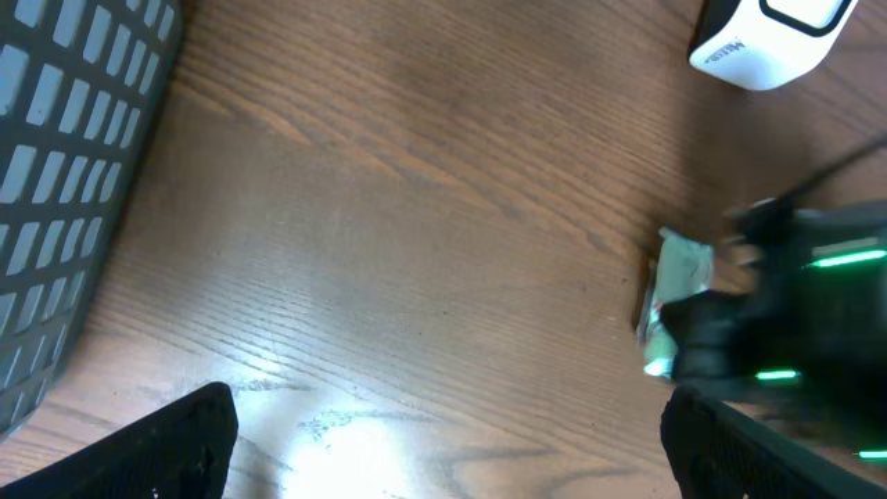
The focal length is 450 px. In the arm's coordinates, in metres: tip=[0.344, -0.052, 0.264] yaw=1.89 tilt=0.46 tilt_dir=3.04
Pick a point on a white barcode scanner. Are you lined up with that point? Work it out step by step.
White barcode scanner: at (765, 39)
Spot straight below the gripper: (377, 278)
Gap right in the picture ≈ 0.297 m
Gap up in the picture ≈ 0.192 m
Picture right, in the arm's axes = (cos(yaw), sin(yaw)) = (cos(1.89), sin(1.89)) = (-0.314, 0.949)
Picture up, in the arm's axes = (-sin(yaw), cos(yaw)) = (-0.949, -0.314)
Move = gap right · picture right + gap up · picture up = 0.297 · (-0.314, 0.949) + 0.192 · (-0.949, -0.314) = (-0.275, 0.222) m
Goal = tip + move = (0.344, -0.052) + (-0.275, 0.222) = (0.069, 0.170) m
Length of the move = √((-0.275)² + 0.222²) = 0.353 m
Lined up (within 0.02 m)? 0.353 ≥ 0.02, so no
